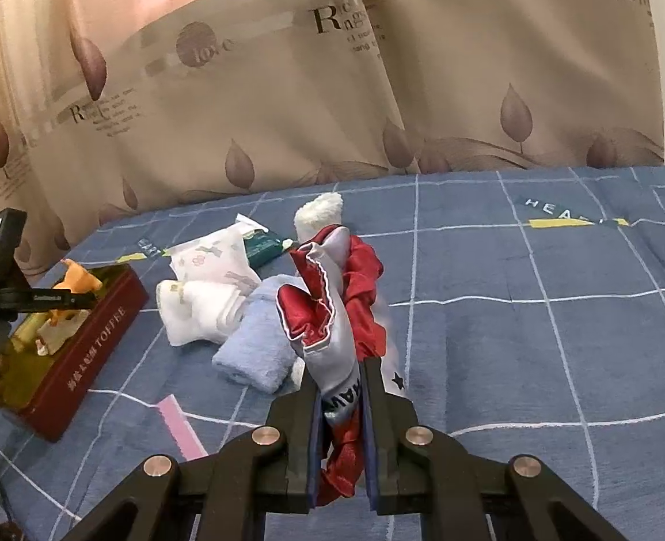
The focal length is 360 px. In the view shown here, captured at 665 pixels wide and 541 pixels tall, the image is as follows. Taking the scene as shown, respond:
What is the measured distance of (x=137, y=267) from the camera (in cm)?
48.8

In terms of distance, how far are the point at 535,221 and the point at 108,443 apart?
1.586 feet

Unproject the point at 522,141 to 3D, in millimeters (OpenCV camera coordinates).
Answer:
(284, -196, 455)

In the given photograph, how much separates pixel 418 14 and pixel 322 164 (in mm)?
276

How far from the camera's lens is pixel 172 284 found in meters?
0.294

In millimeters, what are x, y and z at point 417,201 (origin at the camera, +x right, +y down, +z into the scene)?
(110, -90, 450)

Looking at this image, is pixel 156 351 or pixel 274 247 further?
pixel 274 247

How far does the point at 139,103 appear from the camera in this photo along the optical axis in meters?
0.495

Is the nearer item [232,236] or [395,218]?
[232,236]

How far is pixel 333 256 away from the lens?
13.5 centimetres

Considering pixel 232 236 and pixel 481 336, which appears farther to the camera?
pixel 232 236

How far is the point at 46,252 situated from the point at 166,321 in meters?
0.790

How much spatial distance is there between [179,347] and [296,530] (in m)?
0.215

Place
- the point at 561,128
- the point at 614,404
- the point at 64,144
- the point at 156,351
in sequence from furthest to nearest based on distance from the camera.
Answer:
the point at 64,144 > the point at 561,128 > the point at 156,351 > the point at 614,404

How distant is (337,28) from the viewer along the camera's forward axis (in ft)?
1.339

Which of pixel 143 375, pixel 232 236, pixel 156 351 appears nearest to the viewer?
pixel 143 375

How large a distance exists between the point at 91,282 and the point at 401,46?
19.56 inches

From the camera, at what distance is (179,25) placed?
16.41 inches

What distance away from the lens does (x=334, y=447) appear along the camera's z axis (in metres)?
0.094

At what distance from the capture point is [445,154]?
498mm

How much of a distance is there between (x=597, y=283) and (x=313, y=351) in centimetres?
29.8

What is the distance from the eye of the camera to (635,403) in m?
0.160

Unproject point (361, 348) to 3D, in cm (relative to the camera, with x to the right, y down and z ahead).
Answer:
(0.9, 2.4, 10.9)
